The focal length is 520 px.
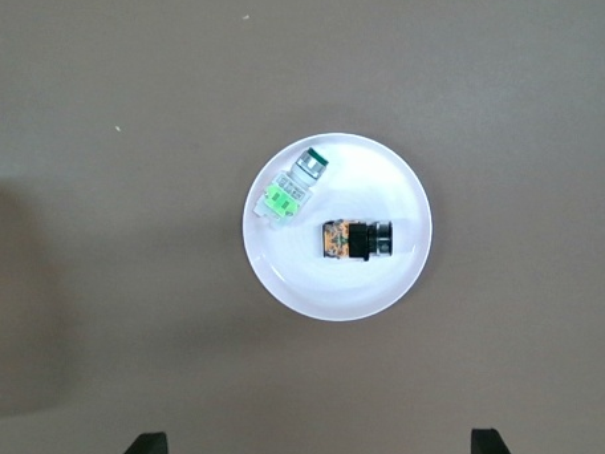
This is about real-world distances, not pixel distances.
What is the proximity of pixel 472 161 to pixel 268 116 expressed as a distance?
0.20m

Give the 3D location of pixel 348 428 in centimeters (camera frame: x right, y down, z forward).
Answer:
(5.0, 21.7, 54.2)

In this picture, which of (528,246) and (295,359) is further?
(295,359)

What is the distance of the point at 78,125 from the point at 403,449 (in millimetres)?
476

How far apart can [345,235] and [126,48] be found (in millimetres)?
280

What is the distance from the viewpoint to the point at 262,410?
1.811 feet

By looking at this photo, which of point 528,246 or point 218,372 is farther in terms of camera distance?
point 218,372

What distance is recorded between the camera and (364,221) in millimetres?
512

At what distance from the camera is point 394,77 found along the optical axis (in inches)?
19.39

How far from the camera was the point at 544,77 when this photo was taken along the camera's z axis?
0.47 metres

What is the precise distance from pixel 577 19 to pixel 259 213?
0.35 m

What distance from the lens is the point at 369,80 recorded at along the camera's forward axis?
49.6 cm

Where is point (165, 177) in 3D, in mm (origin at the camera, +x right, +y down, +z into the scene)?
(-137, -49, 535)

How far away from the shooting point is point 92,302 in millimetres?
562

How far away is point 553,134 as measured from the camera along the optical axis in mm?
478

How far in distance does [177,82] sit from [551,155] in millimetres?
371

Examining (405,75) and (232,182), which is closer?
(405,75)

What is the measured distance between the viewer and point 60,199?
55.3 centimetres

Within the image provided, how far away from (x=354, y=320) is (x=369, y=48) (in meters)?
0.27

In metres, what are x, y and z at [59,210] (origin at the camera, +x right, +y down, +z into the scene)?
(-0.249, -0.016, 0.554)

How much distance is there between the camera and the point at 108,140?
0.54 metres
